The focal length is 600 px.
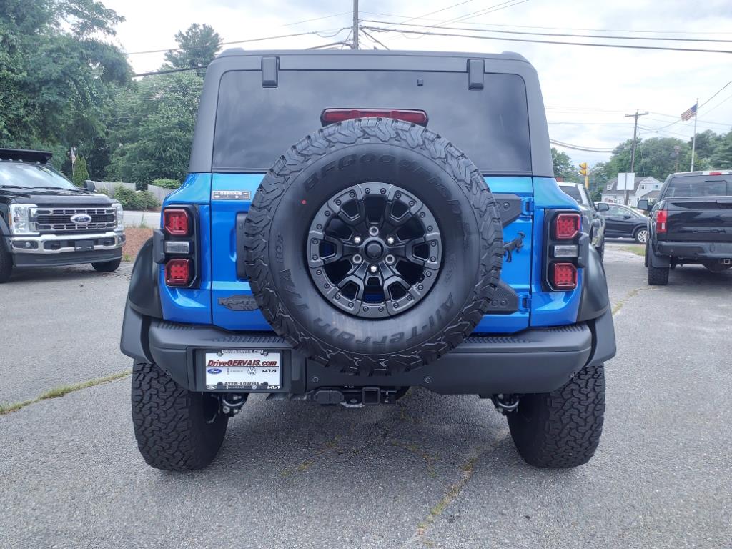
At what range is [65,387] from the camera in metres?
4.27

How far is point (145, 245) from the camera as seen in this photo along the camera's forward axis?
2.97m

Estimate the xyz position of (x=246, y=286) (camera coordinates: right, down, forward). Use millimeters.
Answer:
(-514, 51, 2580)

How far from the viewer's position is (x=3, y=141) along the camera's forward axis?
14.8 meters

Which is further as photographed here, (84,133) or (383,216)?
(84,133)

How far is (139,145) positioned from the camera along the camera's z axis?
45688mm

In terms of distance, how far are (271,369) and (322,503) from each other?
71 centimetres

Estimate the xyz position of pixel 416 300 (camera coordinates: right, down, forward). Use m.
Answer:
(0.19, 0.10, 2.32)

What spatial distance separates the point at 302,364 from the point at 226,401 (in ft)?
1.86

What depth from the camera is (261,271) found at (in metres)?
2.29

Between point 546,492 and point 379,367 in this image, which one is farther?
point 546,492

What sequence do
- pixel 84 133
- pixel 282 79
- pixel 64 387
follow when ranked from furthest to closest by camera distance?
pixel 84 133, pixel 64 387, pixel 282 79

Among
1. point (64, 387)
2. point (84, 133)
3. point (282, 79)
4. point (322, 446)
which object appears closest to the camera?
point (282, 79)

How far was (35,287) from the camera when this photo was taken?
28.8ft

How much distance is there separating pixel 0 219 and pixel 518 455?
8408 millimetres

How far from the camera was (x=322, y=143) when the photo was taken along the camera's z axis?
226 centimetres

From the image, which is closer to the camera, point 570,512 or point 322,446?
point 570,512

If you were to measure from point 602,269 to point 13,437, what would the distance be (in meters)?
3.37

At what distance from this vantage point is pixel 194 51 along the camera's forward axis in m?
63.0

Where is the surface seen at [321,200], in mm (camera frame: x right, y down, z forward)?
(-171, -283, 2297)

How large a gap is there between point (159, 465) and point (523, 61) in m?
2.63

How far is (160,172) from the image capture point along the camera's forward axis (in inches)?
1827

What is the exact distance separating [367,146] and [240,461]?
186 centimetres
